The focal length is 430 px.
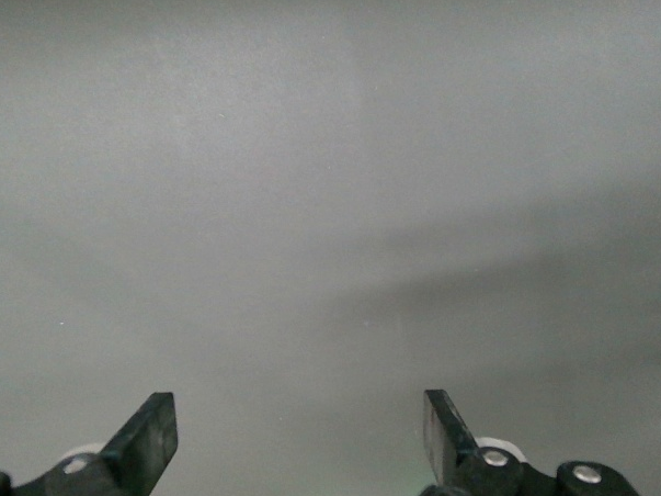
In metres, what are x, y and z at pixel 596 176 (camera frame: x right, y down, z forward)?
(0.328, -0.088, 0.522)

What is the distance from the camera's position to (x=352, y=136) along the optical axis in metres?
0.505

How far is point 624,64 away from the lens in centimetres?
49.4

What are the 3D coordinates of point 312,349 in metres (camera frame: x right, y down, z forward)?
(-0.023, 0.136, 0.565)

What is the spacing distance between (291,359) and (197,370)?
0.417 feet

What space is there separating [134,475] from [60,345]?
0.534m

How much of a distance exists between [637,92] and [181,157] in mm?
543

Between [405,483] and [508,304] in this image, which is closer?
[508,304]

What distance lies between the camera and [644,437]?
608 mm

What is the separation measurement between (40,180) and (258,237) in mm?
270

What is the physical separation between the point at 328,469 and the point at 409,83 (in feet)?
1.745

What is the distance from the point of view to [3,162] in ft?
1.647

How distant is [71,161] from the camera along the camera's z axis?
19.82 inches

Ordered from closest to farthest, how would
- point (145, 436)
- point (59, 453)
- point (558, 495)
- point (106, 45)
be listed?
point (558, 495)
point (145, 436)
point (106, 45)
point (59, 453)

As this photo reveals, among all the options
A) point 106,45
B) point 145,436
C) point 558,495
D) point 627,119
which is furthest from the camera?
point 627,119

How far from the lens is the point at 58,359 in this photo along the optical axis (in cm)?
55.9

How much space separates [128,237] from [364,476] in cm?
46.9

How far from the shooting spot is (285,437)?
594 millimetres

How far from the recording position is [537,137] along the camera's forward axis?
0.510 m

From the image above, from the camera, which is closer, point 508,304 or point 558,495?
point 558,495

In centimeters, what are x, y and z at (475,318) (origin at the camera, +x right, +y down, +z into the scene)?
(19.1, 9.4, 56.0)

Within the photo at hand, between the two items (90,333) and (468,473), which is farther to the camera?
(90,333)

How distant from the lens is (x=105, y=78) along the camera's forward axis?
484 millimetres
